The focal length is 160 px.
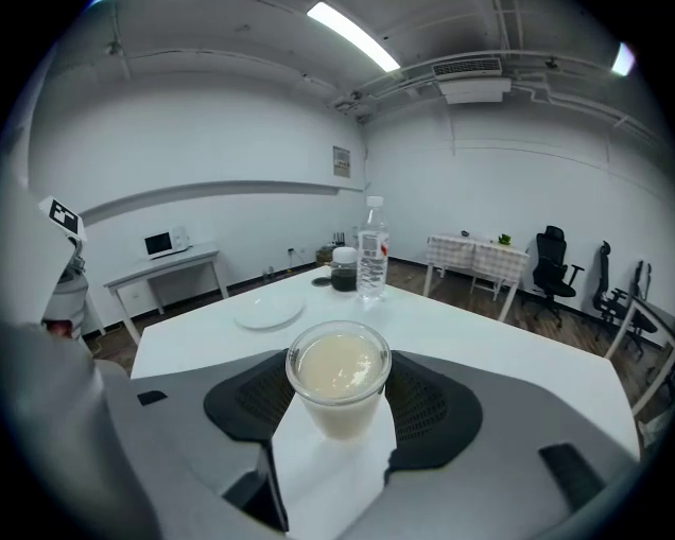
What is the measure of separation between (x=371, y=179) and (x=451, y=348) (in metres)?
3.524

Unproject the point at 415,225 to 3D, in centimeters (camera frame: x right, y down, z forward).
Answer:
(139.9, -80.8, 267.5)

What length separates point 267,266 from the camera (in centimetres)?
239.8

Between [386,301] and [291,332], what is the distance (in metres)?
0.218

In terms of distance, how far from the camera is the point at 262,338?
0.829 feet

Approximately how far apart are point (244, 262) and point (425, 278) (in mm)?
2731

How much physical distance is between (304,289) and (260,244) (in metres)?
2.109

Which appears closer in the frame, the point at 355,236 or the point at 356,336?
the point at 356,336

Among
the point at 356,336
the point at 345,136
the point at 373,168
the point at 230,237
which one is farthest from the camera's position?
the point at 373,168

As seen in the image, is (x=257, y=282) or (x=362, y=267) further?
(x=257, y=282)

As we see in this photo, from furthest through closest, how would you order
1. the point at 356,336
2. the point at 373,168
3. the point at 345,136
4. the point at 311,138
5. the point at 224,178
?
the point at 373,168, the point at 345,136, the point at 311,138, the point at 224,178, the point at 356,336

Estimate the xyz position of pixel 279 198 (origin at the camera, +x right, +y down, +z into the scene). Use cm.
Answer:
(-86.0, -106.1, 221.9)

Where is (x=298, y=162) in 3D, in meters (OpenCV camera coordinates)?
(-0.588, -1.629, 2.160)

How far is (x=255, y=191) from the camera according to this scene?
1.957 m

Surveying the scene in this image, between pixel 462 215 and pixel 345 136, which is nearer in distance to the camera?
pixel 462 215

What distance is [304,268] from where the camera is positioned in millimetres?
2833

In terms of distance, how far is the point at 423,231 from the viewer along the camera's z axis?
8.511 ft

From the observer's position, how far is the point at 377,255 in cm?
30.7

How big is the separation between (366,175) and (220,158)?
2693 mm

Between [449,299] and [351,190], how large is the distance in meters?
2.626

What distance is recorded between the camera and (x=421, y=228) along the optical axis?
260.2cm

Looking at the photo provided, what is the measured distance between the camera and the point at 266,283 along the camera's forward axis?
2297 mm

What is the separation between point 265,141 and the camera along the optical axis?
1753 millimetres
